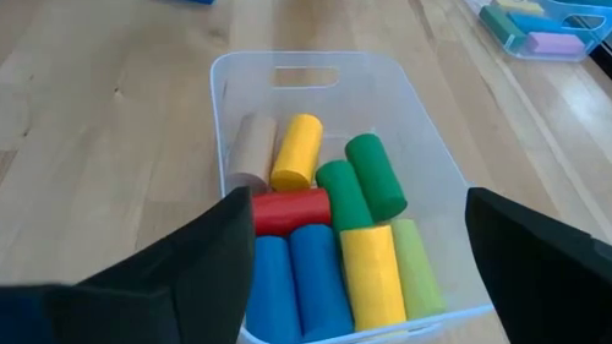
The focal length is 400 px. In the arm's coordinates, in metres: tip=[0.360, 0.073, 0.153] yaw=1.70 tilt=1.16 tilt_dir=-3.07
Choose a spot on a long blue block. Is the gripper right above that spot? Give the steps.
Long blue block: pixel (272, 323)
Spot straight below the gripper: (318, 340)
Error right in the image ≈ -0.021 m
Error up in the image ≈ 0.018 m
Image right, in the arm's axes = (cos(yaw), sin(yaw)) = (cos(1.70), sin(1.70)) = (-0.129, 0.992)
Image up, in the arm's axes = (-sin(yaw), cos(yaw)) = (-0.992, -0.129)
Move = error right × image right + error up × image up = -0.021 × (-0.129, 0.992) + 0.018 × (-0.992, -0.129) = (-0.015, -0.023) m
New position = tip + move = (0.360, 0.073) + (-0.015, -0.023) = (0.345, 0.050) m
Distance to move = √((-0.015)² + (-0.023)²) = 0.027 m
Lined up (within 0.02 m)? 0.027 ≥ 0.02, so no
